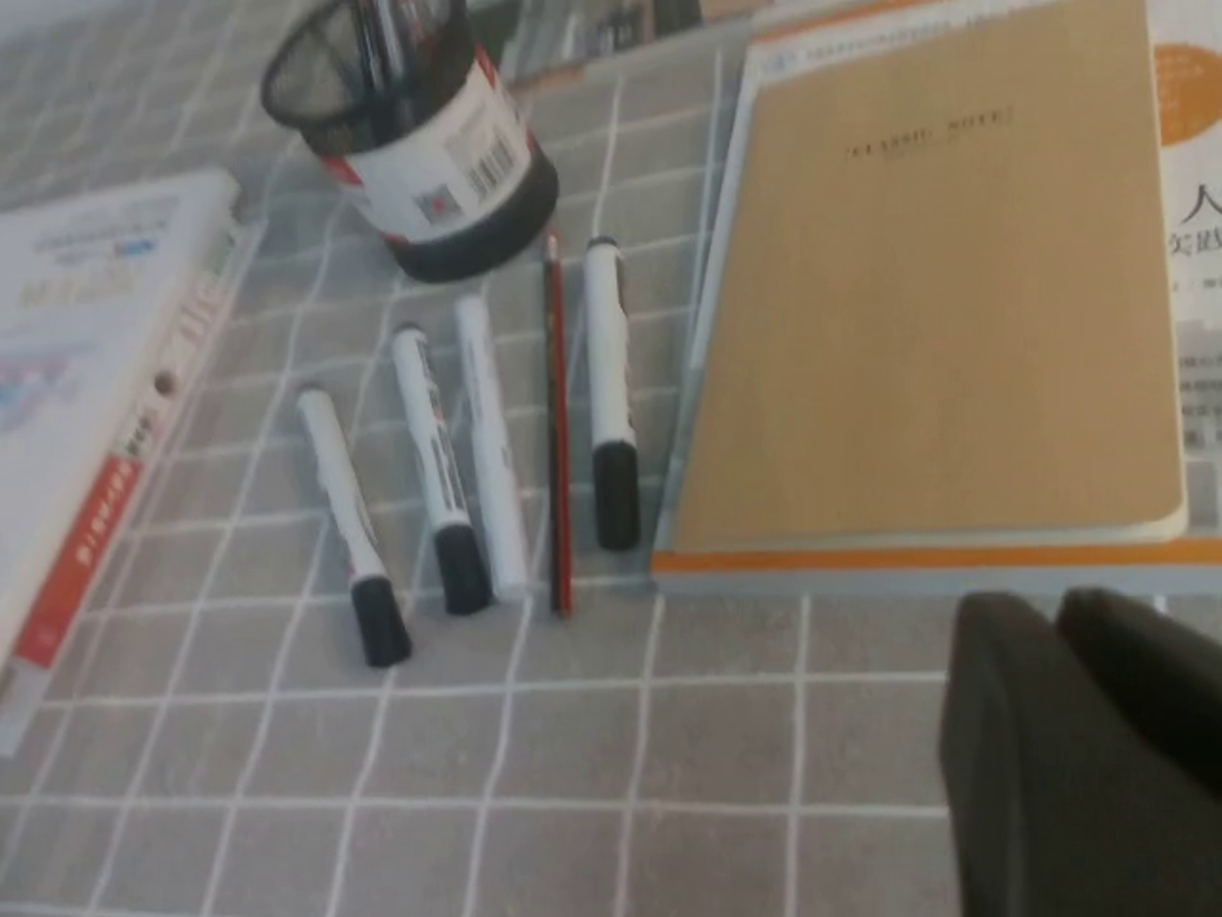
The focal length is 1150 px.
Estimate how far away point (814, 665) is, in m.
0.336
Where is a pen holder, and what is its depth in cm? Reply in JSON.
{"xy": [411, 128], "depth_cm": 43.6}
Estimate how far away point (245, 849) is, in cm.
37.8
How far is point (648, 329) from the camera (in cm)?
43.6
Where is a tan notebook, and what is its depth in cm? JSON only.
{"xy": [936, 287], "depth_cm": 35.7}
